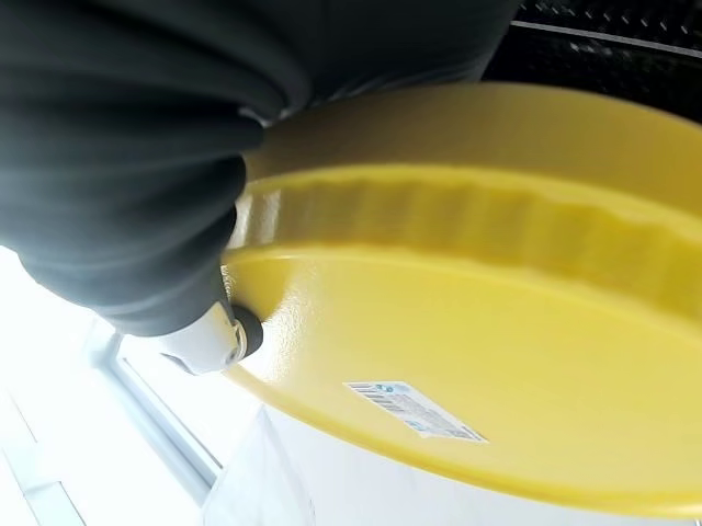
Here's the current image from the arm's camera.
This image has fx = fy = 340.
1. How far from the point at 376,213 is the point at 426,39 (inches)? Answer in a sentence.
They're about 1.5 inches apart.
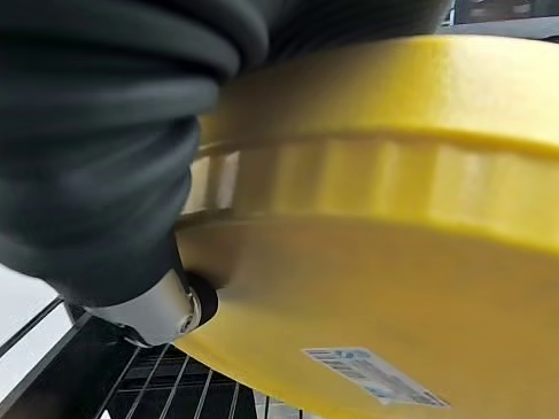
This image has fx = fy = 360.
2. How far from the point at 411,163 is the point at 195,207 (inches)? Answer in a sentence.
They're about 1.9 inches apart.
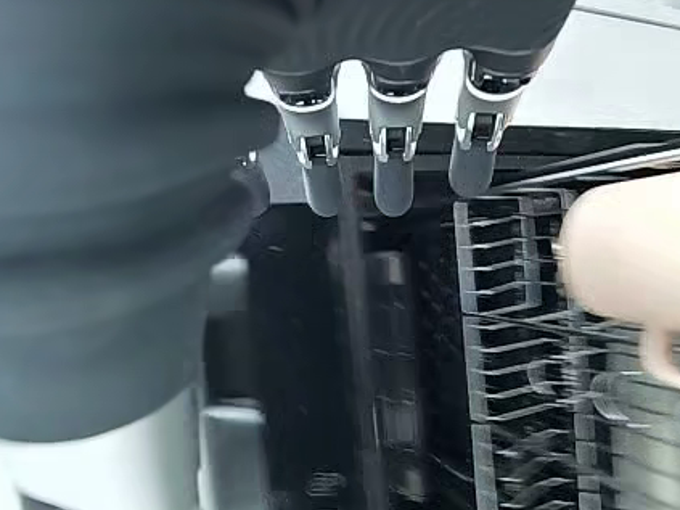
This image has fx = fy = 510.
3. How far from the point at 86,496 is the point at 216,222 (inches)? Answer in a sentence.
They're about 1.8 inches apart.
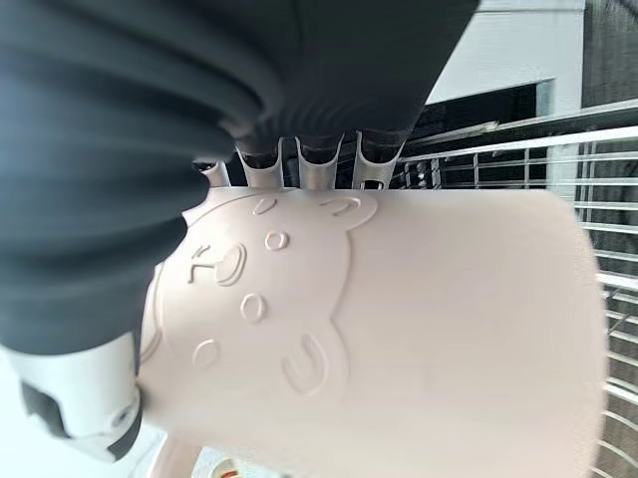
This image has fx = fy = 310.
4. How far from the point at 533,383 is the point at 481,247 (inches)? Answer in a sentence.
They're about 1.2 inches apart.
